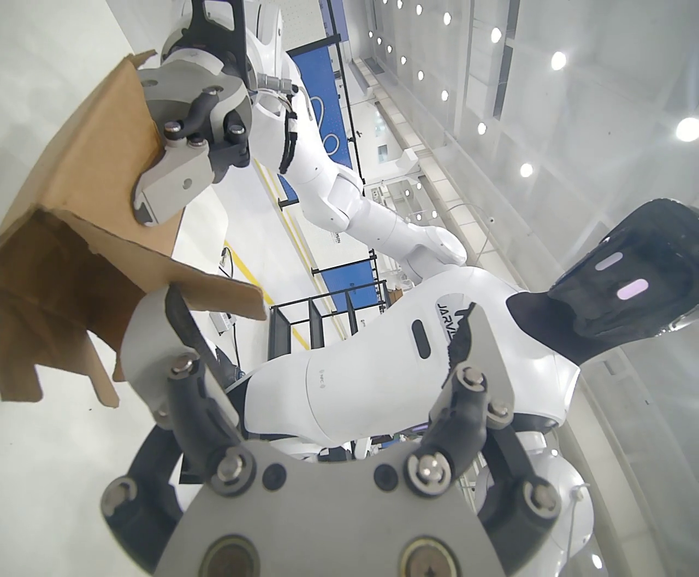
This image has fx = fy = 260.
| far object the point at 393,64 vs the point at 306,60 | The point at 393,64. |
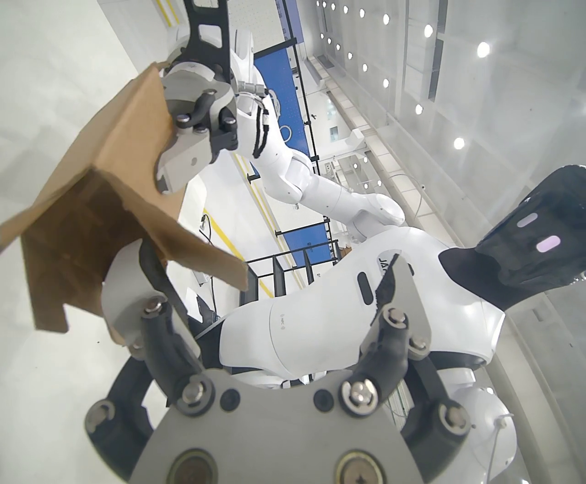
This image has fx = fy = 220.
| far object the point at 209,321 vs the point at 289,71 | The point at 289,71. |
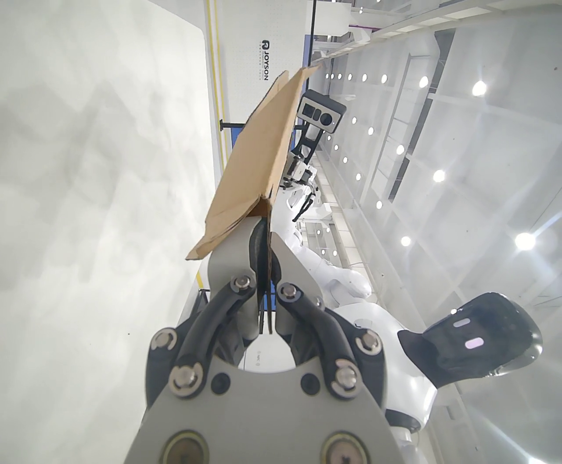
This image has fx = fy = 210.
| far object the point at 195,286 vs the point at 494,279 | The point at 494,279. |
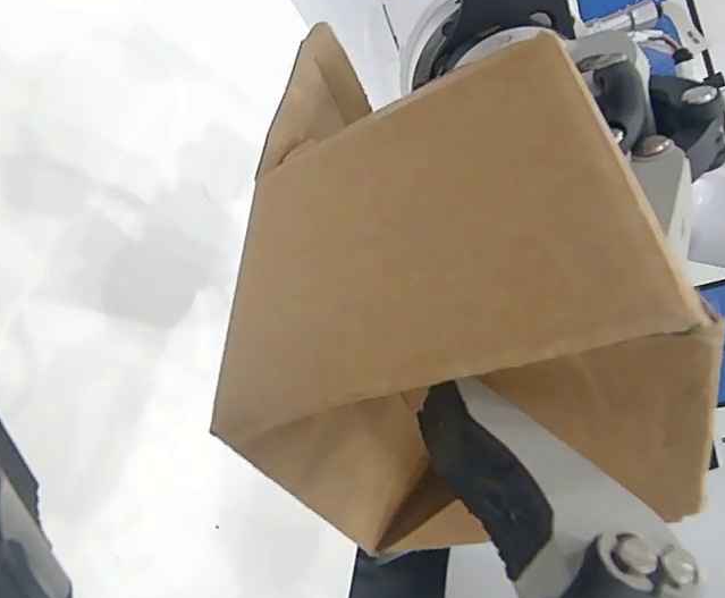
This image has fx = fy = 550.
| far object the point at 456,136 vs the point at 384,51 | The point at 384,51. |
